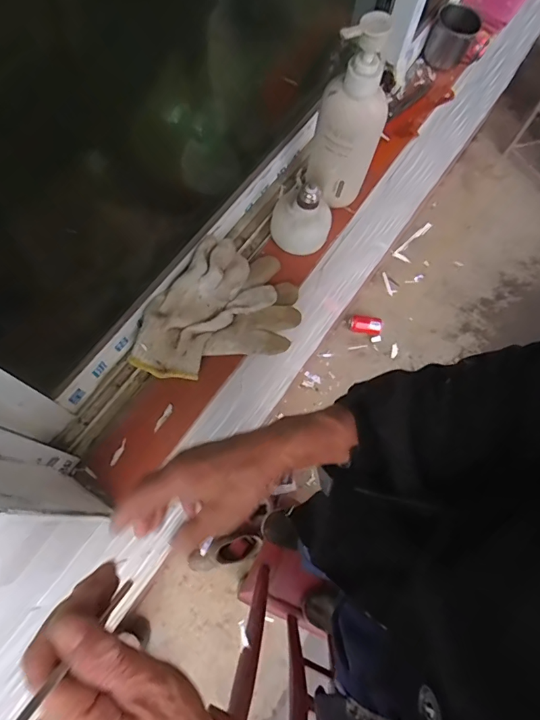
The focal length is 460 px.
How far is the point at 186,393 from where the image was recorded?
1.810ft

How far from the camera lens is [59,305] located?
54.7 centimetres

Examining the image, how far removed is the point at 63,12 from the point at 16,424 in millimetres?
1923

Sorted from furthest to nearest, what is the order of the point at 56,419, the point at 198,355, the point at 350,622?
the point at 198,355
the point at 56,419
the point at 350,622

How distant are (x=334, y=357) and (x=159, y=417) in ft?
3.787

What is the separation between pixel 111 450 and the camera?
0.521 meters

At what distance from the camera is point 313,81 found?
2.611 ft

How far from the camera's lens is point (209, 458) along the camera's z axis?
35.6cm

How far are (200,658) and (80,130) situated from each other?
2072mm

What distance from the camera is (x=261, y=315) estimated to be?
1.904 feet

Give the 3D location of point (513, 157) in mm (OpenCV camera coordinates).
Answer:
(934, -776, 1782)

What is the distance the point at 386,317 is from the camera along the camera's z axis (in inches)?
65.95

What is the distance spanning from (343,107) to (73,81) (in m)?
1.825

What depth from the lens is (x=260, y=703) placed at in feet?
4.442

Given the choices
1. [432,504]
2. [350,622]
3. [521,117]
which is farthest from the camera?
[521,117]

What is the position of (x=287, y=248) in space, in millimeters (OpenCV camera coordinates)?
(23, -148, 615)

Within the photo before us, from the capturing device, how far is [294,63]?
1559mm

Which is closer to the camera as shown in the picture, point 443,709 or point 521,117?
point 443,709

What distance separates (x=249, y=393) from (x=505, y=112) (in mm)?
1671

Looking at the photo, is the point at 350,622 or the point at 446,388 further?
the point at 350,622

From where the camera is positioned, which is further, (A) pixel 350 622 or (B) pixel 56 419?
(B) pixel 56 419

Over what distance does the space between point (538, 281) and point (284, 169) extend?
4.743 ft

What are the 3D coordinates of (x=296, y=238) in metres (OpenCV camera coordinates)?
(0.034, -0.158, 0.599)
